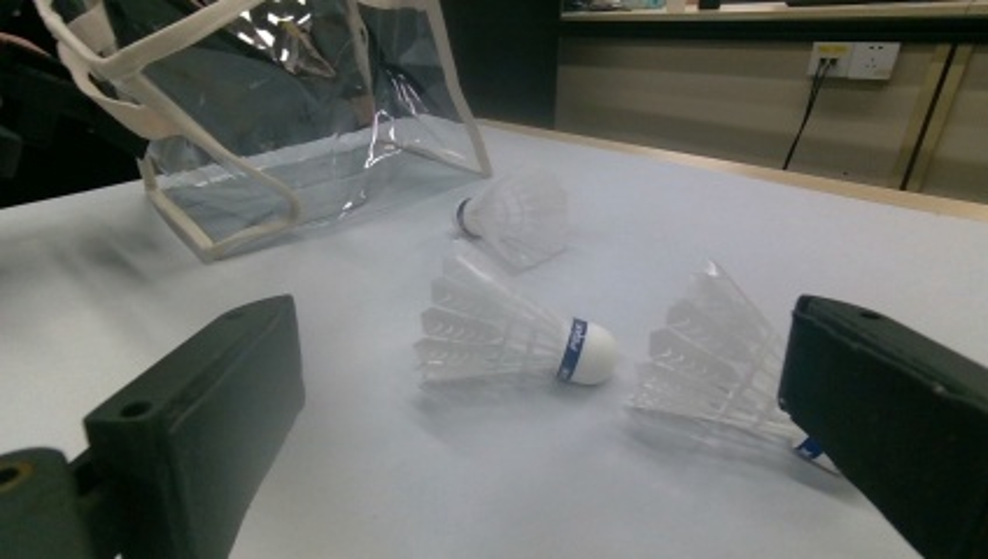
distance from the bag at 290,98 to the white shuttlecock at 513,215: 165 millimeters
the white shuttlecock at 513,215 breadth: 59 millimeters
